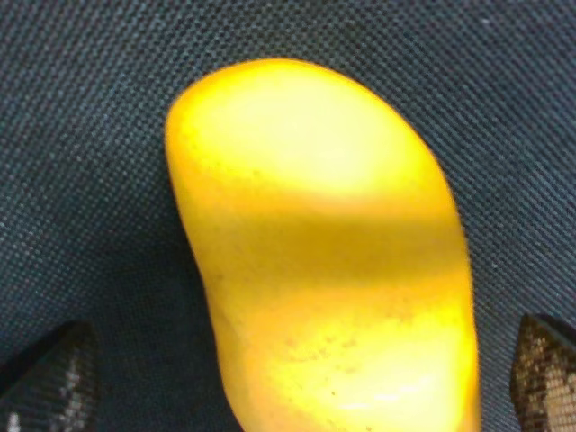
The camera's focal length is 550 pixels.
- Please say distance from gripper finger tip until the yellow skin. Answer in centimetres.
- ~3.7 centimeters.
